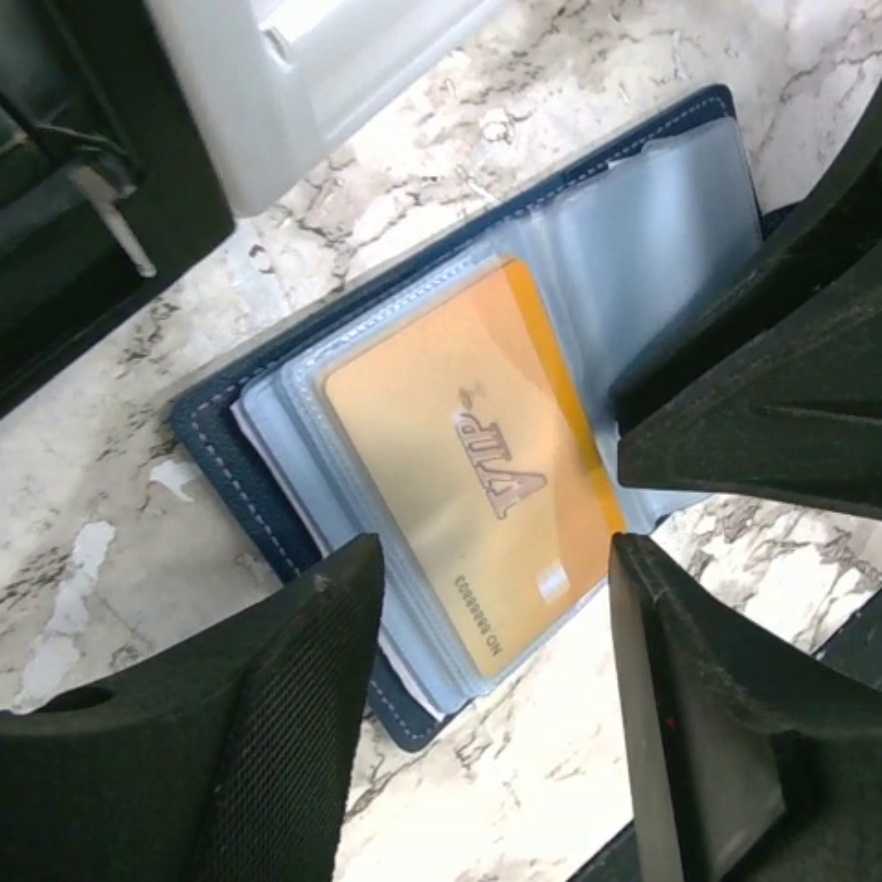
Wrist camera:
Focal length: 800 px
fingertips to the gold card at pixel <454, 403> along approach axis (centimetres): 3.9
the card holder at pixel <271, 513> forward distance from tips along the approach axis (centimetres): 1.2
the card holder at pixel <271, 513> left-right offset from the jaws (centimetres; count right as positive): -4.6
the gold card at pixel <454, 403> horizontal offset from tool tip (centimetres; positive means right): -1.0
